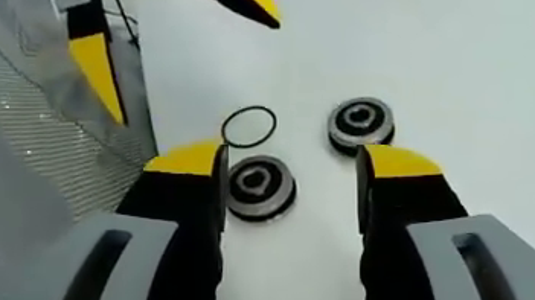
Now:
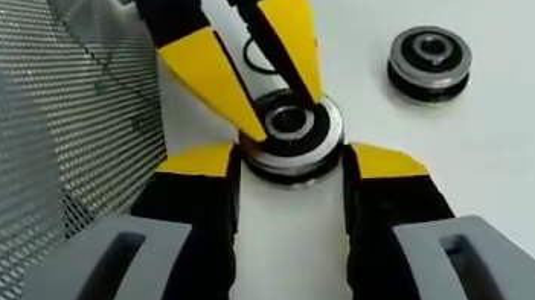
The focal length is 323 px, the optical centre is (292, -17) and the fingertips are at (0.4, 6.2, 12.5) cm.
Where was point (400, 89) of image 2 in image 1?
[338, 149]
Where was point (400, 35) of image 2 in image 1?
[338, 107]
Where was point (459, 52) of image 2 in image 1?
[382, 116]
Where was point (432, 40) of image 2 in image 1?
[359, 110]
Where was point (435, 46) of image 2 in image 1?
[361, 115]
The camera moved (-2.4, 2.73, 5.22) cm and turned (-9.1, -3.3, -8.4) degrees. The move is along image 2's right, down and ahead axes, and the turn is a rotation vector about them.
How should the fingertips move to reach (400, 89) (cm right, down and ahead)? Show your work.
In image 1: (338, 149)
Lens distortion: too large to triangulate
Depth by eye: about 14.0 cm
Right of the camera: about 5.0 cm
Down from the camera: about 5.0 cm
From the fingertips = (right, down, depth) - fingertips = (5.0, 5.0, 14.0) - (0.4, 6.2, 12.5) = (4.6, -1.2, 1.5) cm
Is that point where the fingertips would close? maybe
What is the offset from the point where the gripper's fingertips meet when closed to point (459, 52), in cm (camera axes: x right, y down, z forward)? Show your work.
In image 1: (382, 116)
Lens distortion: too large to triangulate
Depth by eye: about 13.8 cm
Right of the camera: about 8.0 cm
Down from the camera: about 3.3 cm
From the fingertips = (right, down, depth) - fingertips = (8.0, 3.3, 13.8) - (0.4, 6.2, 12.5) = (7.6, -2.9, 1.3) cm
Is that point where the fingertips would close? no
